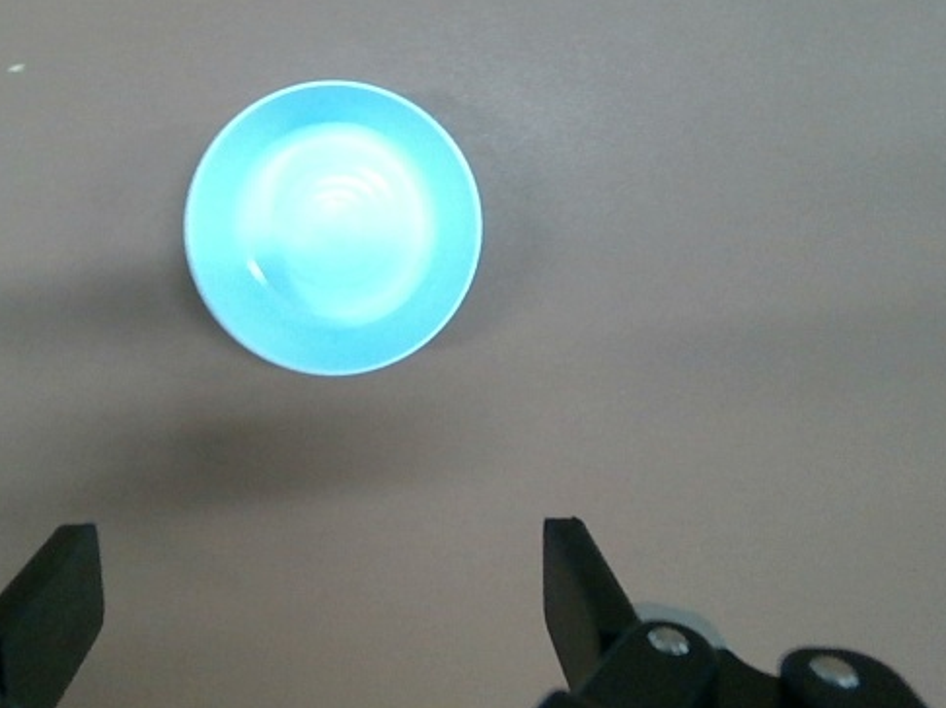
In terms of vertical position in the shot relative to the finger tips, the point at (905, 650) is further down.
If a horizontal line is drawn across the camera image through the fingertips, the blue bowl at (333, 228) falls above it.
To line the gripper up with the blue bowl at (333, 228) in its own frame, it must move 54 mm up.
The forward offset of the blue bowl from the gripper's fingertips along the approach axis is 191 mm.
